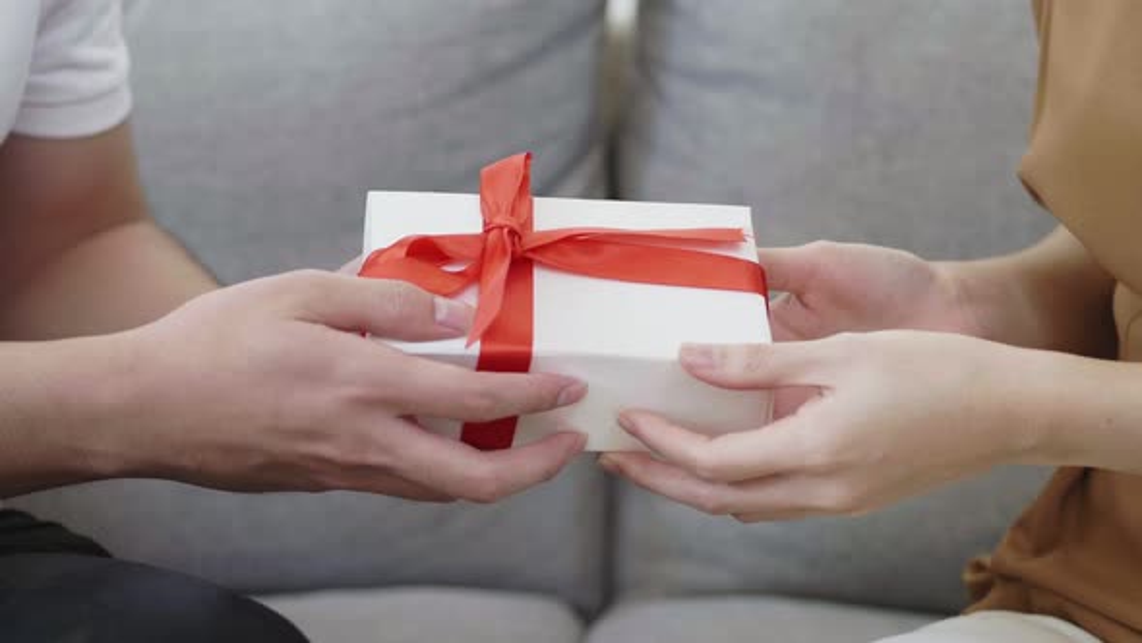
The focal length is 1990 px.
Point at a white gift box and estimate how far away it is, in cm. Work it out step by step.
Pixel: (604, 316)
Opposite edges: (368, 223), (767, 394)
Apparent size = √((767 − 368)² + (394 − 223)²) = 434 px
Actual size ≈ 16.7 cm
Distance from the camera = focal length × actual size / apparent size = 1990 × 16.7 / 434 = 76.6 cm
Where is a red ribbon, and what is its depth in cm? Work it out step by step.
Pixel: (550, 250)
Opposite edges: (360, 274), (759, 266)
Apparent size = √((759 − 360)² + (274 − 266)²) = 399 px
Actual size ≈ 15.7 cm
Distance from the camera = focal length × actual size / apparent size = 1990 × 15.7 / 399 = 78.3 cm
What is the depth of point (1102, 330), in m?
0.906
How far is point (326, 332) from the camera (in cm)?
74.1
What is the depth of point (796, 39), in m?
1.053
